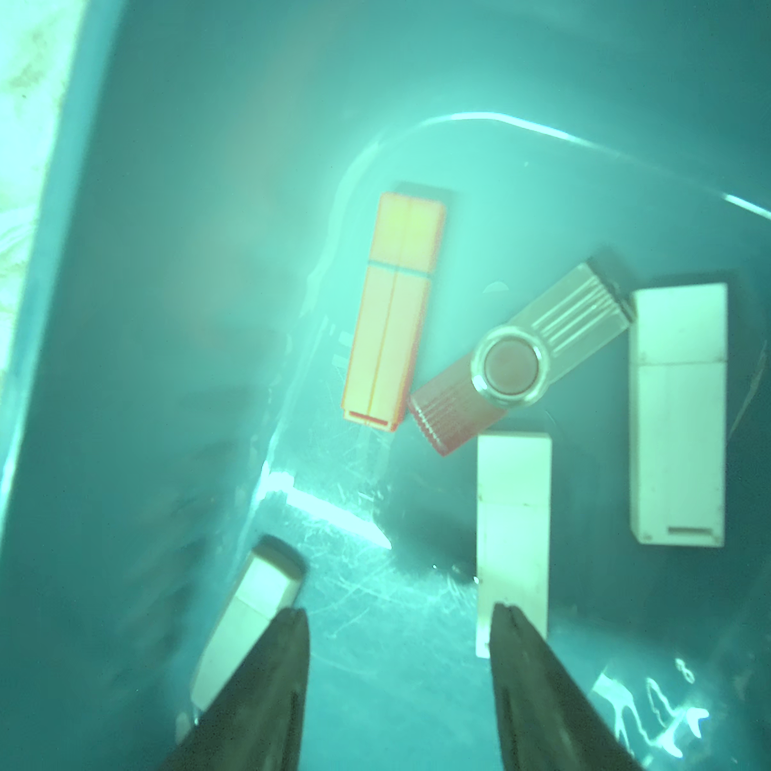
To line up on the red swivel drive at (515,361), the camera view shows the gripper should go up.
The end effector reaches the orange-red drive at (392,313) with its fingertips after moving 0 centimetres to the left, 5 centimetres up and 4 centimetres forward.
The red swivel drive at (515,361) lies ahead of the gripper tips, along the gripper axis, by 3 centimetres.
